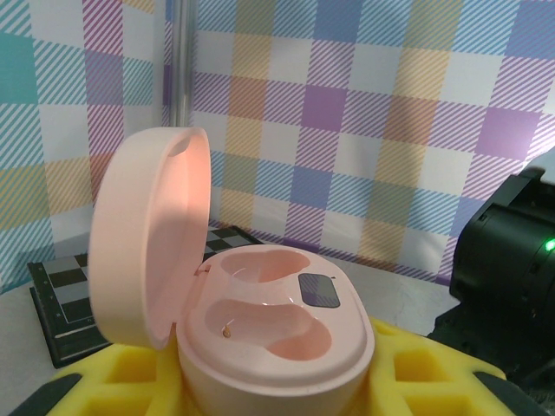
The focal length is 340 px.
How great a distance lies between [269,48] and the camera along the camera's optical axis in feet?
2.382

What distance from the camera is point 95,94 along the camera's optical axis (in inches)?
23.16

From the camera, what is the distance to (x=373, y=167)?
0.724 m

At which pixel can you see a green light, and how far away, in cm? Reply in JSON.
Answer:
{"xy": [551, 245], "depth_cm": 16.6}

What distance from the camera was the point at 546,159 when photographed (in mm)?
197

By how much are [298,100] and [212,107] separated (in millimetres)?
209

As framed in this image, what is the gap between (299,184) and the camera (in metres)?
0.784

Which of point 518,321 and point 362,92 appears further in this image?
point 362,92

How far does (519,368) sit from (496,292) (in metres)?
0.038

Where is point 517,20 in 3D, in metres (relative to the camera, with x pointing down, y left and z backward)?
(-0.329, -0.426, -0.587)

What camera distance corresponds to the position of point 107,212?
0.053 m

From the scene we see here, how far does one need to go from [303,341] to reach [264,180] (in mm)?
749

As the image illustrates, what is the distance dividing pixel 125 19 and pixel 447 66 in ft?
1.983

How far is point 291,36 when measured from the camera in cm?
70.6

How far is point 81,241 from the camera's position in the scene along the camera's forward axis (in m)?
0.621

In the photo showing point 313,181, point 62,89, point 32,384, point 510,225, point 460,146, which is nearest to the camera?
point 510,225

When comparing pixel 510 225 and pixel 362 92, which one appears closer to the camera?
pixel 510 225

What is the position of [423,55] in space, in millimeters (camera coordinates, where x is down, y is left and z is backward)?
(-292, -288, -643)
